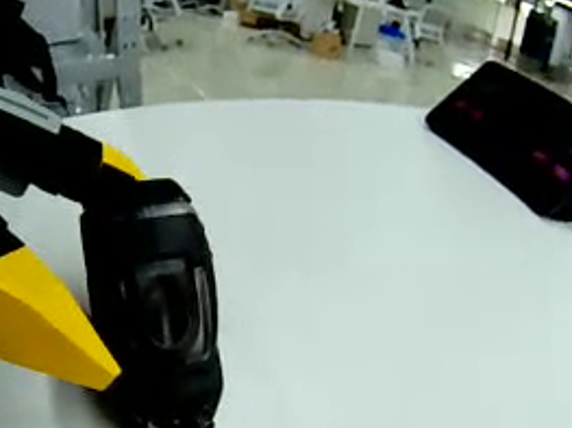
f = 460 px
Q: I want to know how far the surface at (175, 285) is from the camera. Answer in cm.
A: Depth: 16 centimeters.
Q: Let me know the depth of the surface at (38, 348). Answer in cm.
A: It's about 11 centimeters away.
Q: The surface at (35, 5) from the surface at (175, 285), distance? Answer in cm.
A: Looks like 131 centimeters.
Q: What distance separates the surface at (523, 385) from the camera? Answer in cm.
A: It's about 23 centimeters away.
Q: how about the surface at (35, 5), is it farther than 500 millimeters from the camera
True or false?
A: true
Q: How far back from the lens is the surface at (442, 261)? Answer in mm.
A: Maybe 323 millimeters.
